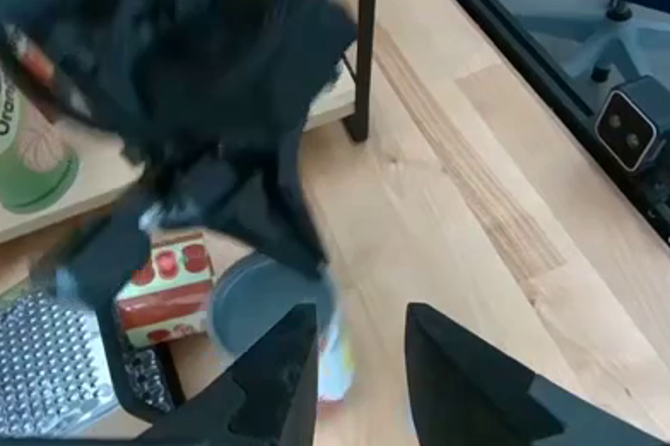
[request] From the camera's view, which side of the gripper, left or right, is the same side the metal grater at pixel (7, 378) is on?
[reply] left
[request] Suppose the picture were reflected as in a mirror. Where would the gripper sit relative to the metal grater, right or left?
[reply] left
